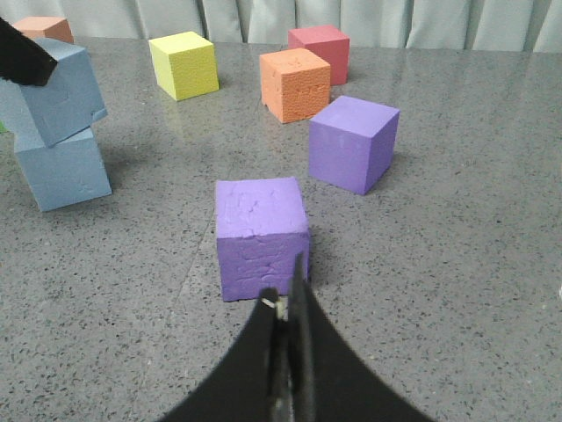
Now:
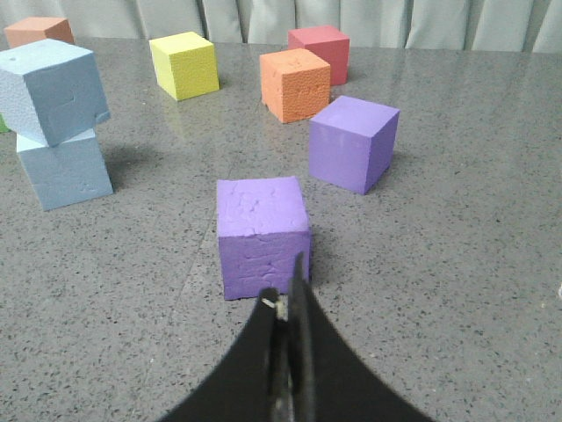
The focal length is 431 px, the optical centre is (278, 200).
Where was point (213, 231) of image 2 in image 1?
[212, 232]
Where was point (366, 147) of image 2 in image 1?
[366, 147]
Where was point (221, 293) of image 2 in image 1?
[220, 294]
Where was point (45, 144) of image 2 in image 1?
[42, 145]
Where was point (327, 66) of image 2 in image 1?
[328, 66]
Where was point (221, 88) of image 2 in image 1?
[221, 88]
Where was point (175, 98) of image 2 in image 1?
[174, 98]
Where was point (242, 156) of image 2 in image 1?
[242, 156]
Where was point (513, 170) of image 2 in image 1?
[514, 170]
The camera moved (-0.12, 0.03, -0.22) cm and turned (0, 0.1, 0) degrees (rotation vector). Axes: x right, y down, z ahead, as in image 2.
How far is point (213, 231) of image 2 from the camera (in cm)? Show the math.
In image 1: (212, 232)
Lens distortion: small
Without the rotation = (212, 232) rotated by (0, -0.1, 0) degrees = (211, 232)
Disparity in x = 211 - 213 = -2 px, too small to triangulate
Depth by eye: about 35.5 cm
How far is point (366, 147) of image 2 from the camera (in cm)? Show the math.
In image 1: (366, 147)
Lens distortion: small
Without the rotation = (366, 147) rotated by (0, -0.1, 0) degrees = (365, 147)
Disparity in x = 365 - 366 = -1 px, too small to triangulate
Depth by eye: about 35.9 cm
